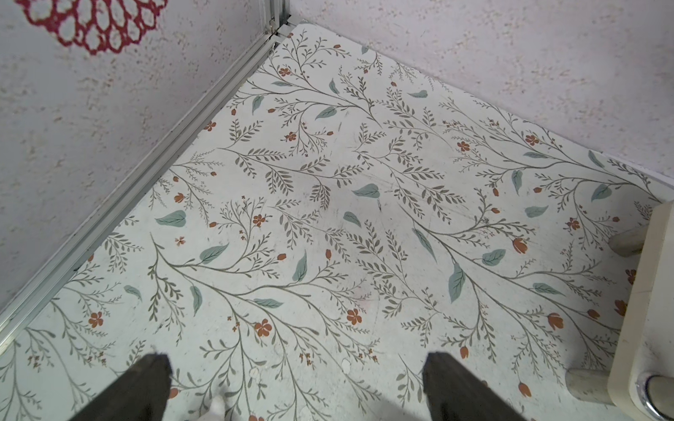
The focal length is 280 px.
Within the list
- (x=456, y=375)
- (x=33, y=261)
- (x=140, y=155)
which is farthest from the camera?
(x=140, y=155)

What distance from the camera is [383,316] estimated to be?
0.29m

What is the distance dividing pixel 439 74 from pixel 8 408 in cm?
60.0

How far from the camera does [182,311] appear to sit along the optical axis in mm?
260

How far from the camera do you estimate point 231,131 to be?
345 millimetres

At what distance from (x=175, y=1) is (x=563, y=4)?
433mm

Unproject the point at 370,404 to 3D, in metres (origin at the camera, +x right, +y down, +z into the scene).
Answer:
(0.028, 0.161, 0.256)

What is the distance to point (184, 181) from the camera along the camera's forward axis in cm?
31.1

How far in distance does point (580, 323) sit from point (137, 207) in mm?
473

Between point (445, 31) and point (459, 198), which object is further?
point (445, 31)

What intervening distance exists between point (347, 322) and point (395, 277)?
0.07 m

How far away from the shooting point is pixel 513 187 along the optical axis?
365mm

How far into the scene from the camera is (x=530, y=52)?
0.38 meters

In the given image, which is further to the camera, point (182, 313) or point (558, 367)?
point (558, 367)

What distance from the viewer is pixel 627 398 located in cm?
23.0

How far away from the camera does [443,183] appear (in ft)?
1.16

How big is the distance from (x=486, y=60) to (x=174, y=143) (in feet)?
1.40

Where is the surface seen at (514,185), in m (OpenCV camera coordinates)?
(0.209, -0.028, 0.366)

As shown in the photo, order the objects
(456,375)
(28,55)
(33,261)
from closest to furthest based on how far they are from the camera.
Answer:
1. (456,375)
2. (28,55)
3. (33,261)

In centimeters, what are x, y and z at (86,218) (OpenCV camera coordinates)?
(-31.3, 0.9, 31.9)

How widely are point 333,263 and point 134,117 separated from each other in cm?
29.4

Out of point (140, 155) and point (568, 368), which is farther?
point (140, 155)

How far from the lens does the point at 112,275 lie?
10.33 inches
